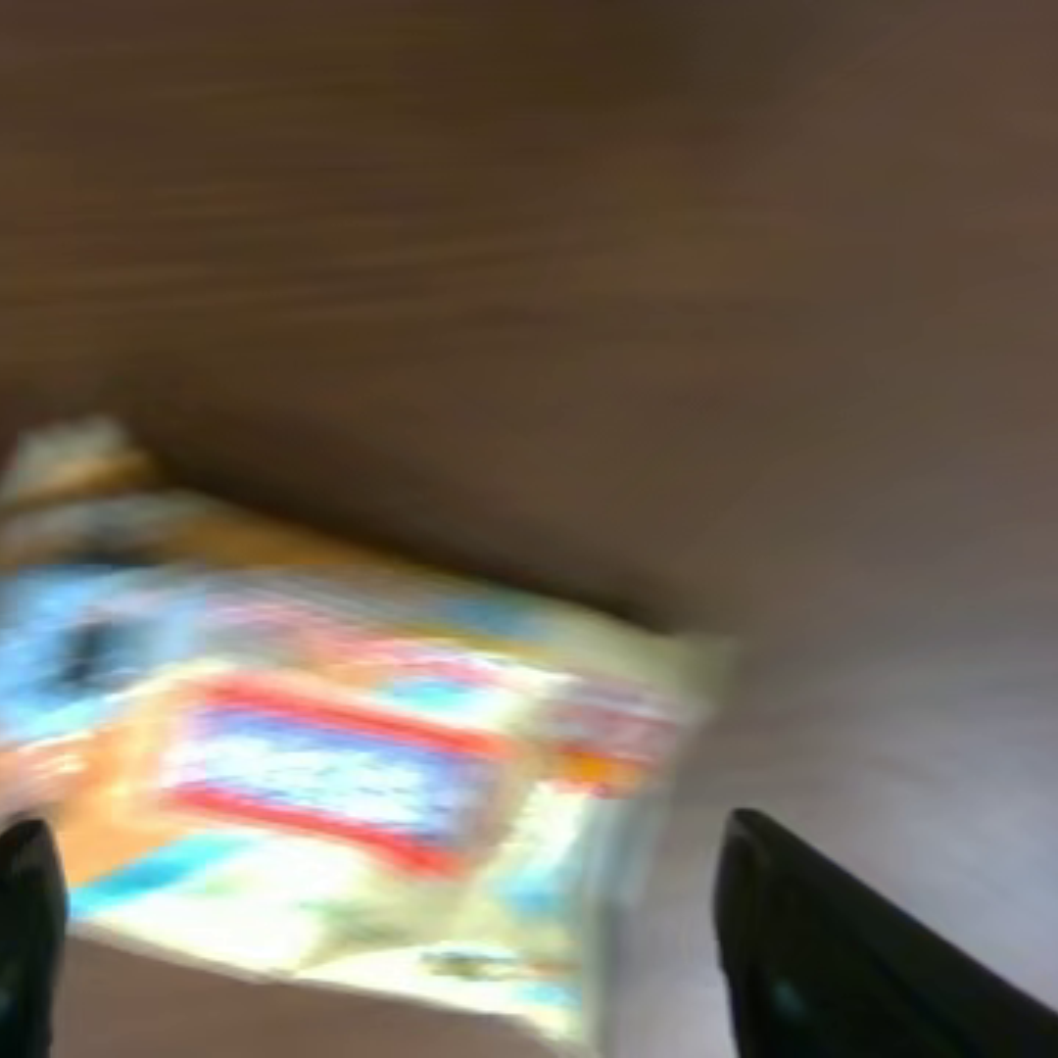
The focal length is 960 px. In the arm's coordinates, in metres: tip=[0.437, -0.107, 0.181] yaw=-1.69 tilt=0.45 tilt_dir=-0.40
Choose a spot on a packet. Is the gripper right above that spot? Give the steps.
Packet: at (330, 745)
Spot straight below the gripper: (315, 644)
Offset right in the image: about 0.004 m
Offset up in the image: about -0.028 m
Image right, in the arm's axes = (cos(yaw), sin(yaw)) = (cos(-1.69), sin(-1.69)) = (-0.119, -0.993)
Image up, in the arm's axes = (-sin(yaw), cos(yaw)) = (0.993, -0.119)
Move = offset right * image right + offset up * image up = 0.004 * (-0.119, -0.993) + (-0.028) * (0.993, -0.119) = (-0.028, -0.001) m
Goal = tip + move = (0.437, -0.107) + (-0.028, -0.001) = (0.409, -0.108) m
Length of the move = sqrt((-0.028)^2 + (-0.001)^2) = 0.028 m
Lined up (within 0.02 m)? 0.028 >= 0.02, so no
